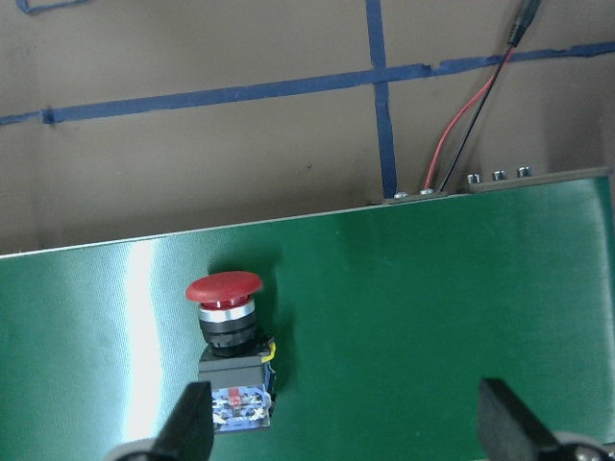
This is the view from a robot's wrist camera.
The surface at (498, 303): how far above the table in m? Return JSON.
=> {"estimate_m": 0.000}
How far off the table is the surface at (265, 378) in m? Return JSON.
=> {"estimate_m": 0.023}
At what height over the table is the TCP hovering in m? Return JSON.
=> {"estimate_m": 0.092}
